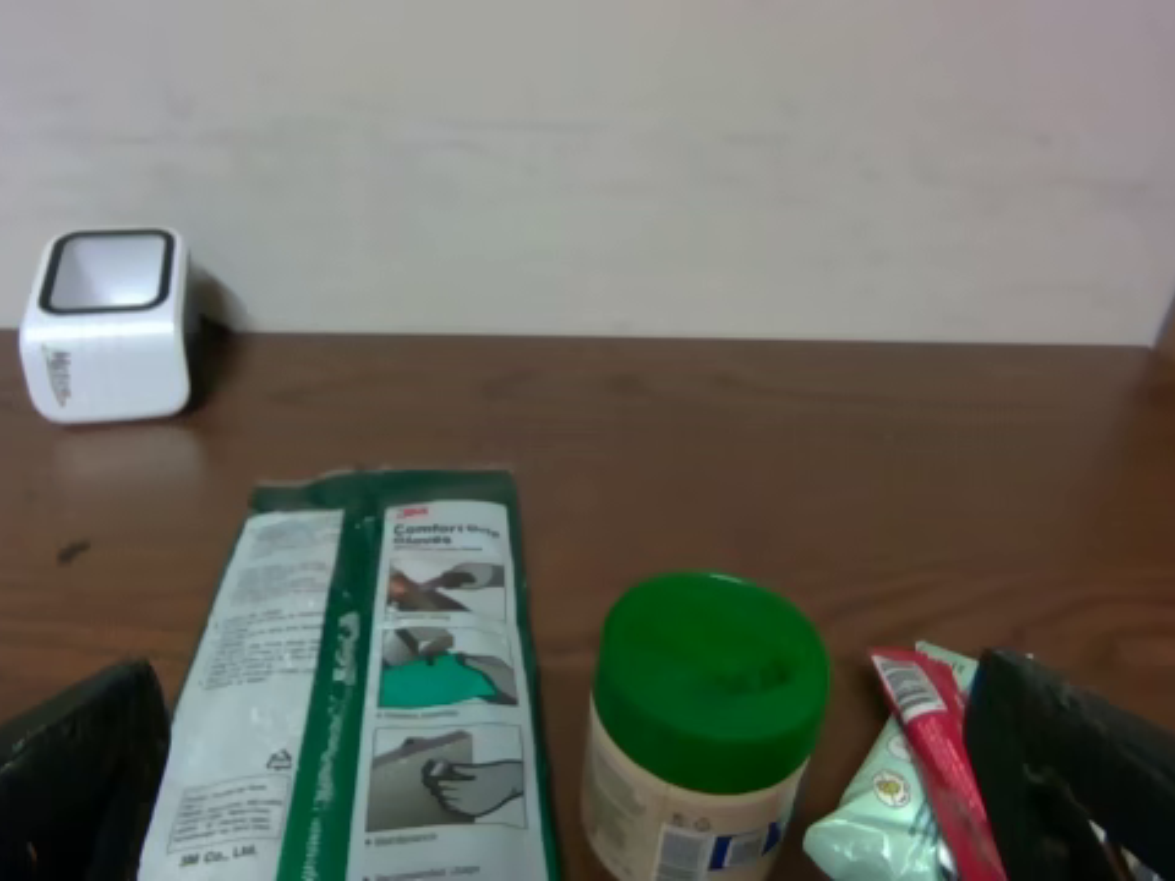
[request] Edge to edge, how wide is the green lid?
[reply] 6.1 cm
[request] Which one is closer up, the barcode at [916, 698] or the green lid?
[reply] the green lid
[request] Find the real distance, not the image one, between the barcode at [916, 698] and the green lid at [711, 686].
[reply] 10.3 cm
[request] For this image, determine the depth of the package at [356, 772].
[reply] 25.9 cm
